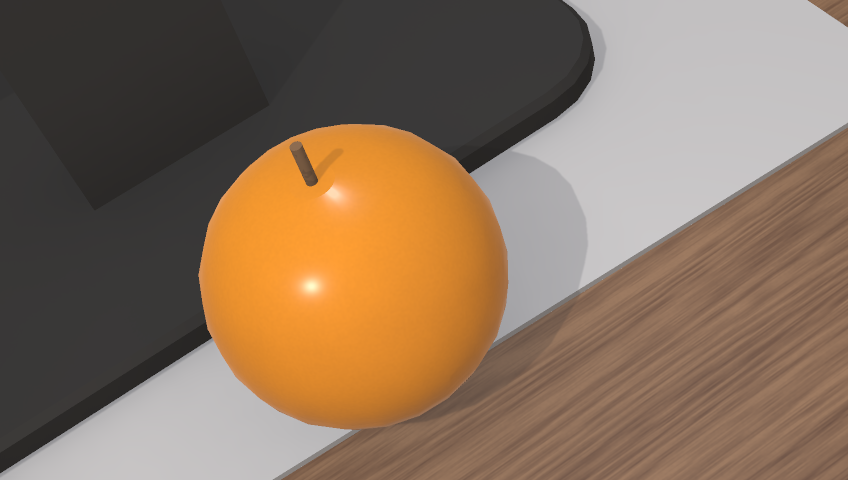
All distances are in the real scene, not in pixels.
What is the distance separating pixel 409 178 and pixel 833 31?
14.0 cm

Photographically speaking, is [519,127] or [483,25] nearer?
[519,127]

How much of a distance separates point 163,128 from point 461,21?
3.42 inches

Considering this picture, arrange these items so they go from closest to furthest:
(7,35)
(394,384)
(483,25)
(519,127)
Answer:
(394,384)
(7,35)
(519,127)
(483,25)

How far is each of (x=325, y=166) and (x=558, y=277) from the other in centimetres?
7.2

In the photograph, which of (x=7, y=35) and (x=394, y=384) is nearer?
(x=394, y=384)

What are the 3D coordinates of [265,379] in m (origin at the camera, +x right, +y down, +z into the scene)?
(-0.031, 0.028, 0.242)

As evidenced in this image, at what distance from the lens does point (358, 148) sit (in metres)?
0.245

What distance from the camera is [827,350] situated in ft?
0.851

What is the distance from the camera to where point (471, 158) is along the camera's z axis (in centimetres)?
31.0

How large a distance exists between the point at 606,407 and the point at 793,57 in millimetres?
112

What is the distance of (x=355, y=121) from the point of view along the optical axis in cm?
32.4

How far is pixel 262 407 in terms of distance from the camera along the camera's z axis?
283 millimetres

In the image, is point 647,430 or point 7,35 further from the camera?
point 7,35

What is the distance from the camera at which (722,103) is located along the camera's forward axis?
0.310m

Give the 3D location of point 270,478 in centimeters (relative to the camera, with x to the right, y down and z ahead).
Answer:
(-3.4, 5.3, 27.0)

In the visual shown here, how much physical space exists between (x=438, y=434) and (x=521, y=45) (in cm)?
11.3

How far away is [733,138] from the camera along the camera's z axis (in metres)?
0.301

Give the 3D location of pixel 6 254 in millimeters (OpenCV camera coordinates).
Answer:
(-110, 4, 323)

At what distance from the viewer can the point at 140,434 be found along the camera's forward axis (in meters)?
0.287

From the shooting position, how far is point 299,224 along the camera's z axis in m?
0.234

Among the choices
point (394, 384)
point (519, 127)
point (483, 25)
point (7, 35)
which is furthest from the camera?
point (483, 25)

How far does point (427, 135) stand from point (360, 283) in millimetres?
92
